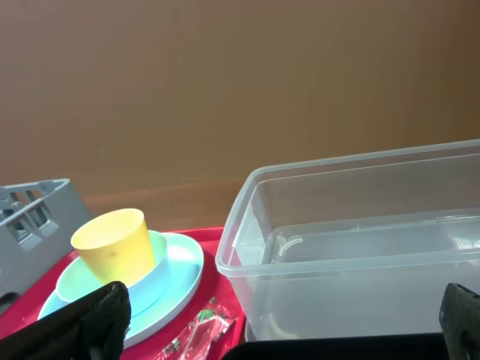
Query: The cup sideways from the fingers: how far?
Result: 17.2 centimetres to the left, approximately.
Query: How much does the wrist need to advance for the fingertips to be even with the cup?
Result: Approximately 19.6 centimetres.
